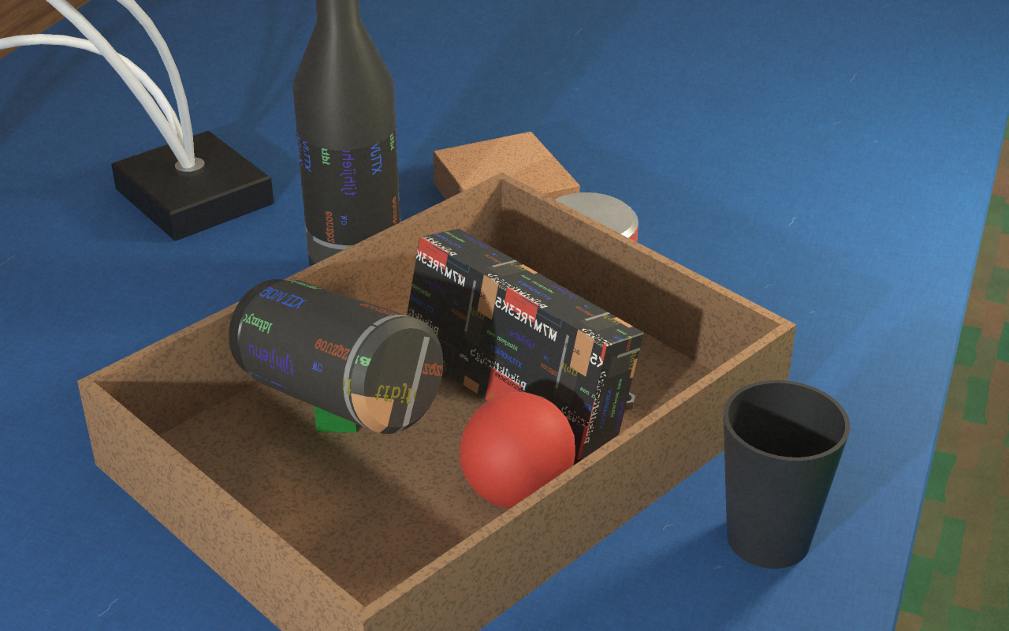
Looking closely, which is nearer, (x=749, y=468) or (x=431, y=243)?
(x=749, y=468)

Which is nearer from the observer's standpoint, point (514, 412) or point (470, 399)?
point (514, 412)

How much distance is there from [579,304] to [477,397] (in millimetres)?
117

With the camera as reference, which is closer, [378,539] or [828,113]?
[378,539]

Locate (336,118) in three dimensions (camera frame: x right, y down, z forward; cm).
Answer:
(-12.4, -14.5, 106.1)

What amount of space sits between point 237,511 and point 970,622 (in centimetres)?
126.4

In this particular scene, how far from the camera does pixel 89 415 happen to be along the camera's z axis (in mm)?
983

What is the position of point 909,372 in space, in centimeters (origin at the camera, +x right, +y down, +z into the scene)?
(31.0, 4.4, 110.3)

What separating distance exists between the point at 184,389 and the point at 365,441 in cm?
13.6

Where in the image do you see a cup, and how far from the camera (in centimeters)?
(776, 485), 88.2 centimeters

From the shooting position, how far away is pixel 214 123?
142.6 cm

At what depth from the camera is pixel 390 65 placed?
1.530 metres

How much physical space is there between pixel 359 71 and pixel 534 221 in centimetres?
20.9

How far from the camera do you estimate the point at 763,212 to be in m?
1.291

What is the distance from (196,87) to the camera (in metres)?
1.489

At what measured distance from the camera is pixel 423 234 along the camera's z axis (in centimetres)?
115.1

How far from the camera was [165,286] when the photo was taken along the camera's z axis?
3.921 ft

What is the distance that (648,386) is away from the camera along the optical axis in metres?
1.083
